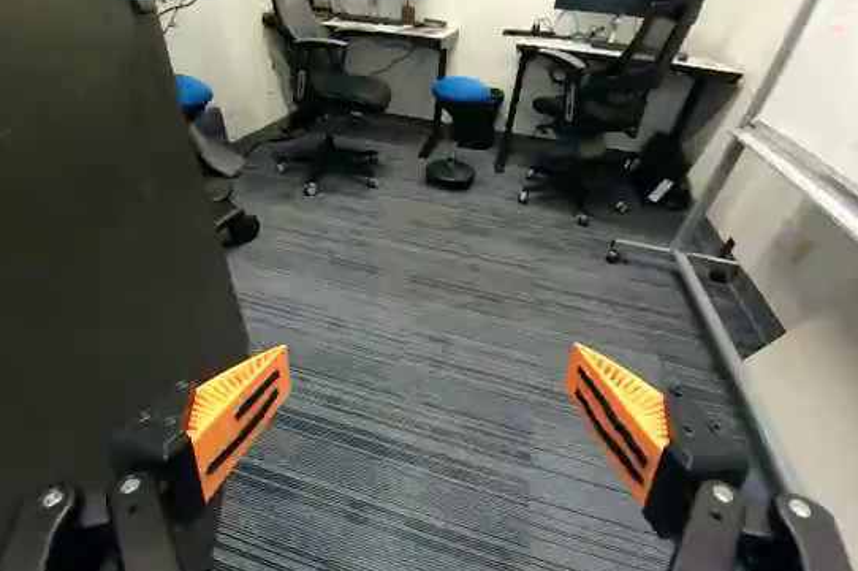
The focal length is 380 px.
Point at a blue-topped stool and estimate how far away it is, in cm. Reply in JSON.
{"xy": [472, 103], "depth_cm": 202.4}
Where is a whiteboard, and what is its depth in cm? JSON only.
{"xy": [838, 103], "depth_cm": 101.2}
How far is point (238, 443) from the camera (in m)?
0.146
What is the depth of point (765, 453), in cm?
110.2
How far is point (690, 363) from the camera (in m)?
1.360
